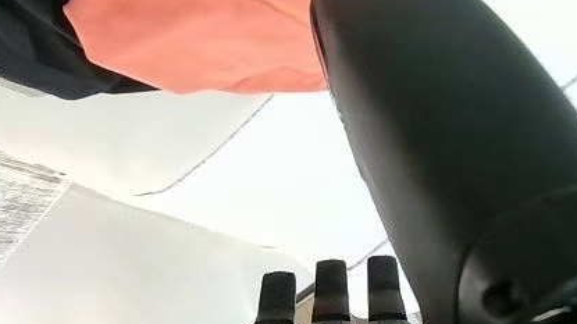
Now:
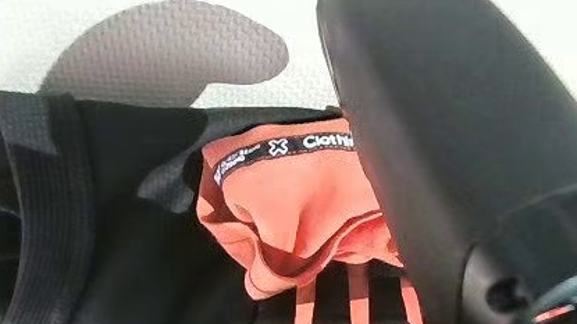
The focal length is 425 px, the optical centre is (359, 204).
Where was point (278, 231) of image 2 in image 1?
out of view
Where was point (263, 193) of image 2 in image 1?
out of view
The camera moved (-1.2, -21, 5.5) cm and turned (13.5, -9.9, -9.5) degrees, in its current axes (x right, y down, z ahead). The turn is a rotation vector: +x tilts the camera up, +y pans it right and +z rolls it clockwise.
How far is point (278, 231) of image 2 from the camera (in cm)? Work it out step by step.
Same point in image 1: out of view, so can't triangulate
Depth ≈ 12.9 cm
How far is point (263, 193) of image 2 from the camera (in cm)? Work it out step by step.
Same point in image 1: out of view, so can't triangulate
Depth ≈ 12.9 cm
